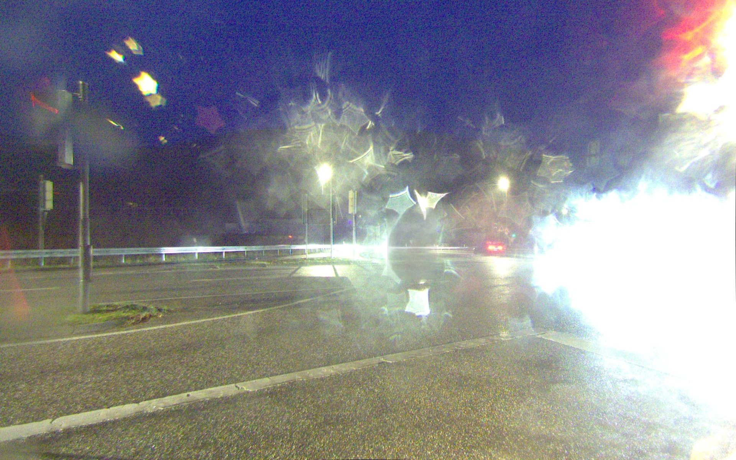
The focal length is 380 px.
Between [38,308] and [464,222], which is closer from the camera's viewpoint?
[38,308]

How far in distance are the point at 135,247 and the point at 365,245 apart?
135 feet

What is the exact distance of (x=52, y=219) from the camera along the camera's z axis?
21.1 meters

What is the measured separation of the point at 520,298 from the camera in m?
8.28

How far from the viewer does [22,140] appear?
5.72 meters

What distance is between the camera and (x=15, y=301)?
734 cm

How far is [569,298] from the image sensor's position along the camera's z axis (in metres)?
8.49

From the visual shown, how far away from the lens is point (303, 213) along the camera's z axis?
19491 mm

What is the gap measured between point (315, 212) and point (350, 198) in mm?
2101

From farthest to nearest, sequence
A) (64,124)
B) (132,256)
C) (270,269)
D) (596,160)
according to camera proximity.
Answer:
(596,160) → (132,256) → (270,269) → (64,124)

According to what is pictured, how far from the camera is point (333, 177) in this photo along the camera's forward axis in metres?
19.8

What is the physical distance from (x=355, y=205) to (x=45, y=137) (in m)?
13.9

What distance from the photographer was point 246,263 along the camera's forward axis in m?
15.4

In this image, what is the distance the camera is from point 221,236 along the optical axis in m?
30.7

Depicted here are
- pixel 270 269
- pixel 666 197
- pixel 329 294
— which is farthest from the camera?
pixel 666 197

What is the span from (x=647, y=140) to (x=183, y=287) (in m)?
19.6

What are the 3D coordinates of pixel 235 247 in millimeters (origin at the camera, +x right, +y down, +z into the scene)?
(-8717, 899, 24370)

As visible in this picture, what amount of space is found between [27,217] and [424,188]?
2197cm

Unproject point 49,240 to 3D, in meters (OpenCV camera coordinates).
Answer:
(-14.96, 0.34, 17.55)

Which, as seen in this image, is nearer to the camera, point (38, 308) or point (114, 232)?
point (38, 308)

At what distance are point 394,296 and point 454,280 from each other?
3.27 m

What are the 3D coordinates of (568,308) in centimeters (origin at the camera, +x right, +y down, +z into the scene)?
(390, 143, 744)

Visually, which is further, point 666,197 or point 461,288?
point 666,197
